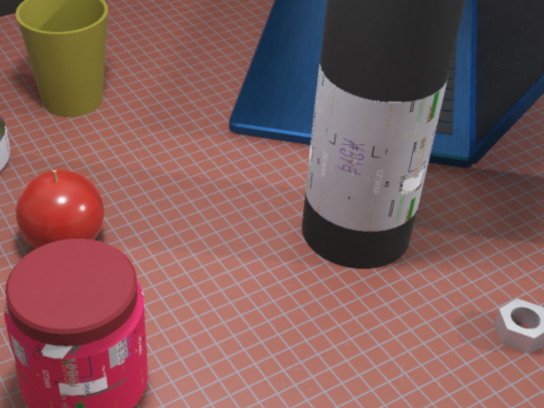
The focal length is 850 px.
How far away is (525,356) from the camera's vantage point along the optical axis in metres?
0.612

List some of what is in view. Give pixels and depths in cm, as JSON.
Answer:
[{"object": "nut", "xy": [526, 317], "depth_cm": 63.0}, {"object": "cup", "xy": [65, 53], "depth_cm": 74.1}, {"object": "jar", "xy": [77, 332], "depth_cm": 47.9}]

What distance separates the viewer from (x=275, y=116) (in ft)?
2.606

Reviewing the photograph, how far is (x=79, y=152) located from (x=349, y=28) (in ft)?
1.027

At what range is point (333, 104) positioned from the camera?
586 millimetres

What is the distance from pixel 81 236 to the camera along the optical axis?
0.630 meters

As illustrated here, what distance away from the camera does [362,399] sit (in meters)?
0.574

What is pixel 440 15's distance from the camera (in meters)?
0.531

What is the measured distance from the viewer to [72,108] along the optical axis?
788 millimetres

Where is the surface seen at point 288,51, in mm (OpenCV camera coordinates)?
(17, -156, 881)

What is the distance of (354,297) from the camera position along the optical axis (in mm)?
644

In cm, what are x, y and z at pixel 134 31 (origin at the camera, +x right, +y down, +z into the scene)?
(-14.9, -18.7, 92.0)

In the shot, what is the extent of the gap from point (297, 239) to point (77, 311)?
9.56 inches
